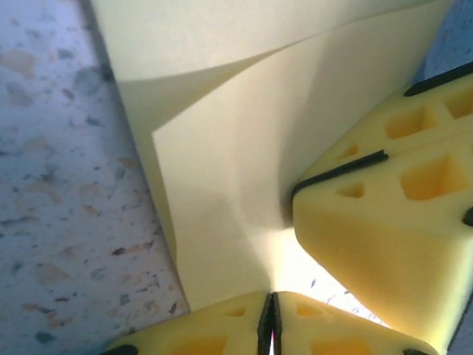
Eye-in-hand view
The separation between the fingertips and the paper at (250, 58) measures 6 centimeters.
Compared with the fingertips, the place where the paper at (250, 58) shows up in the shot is higher.
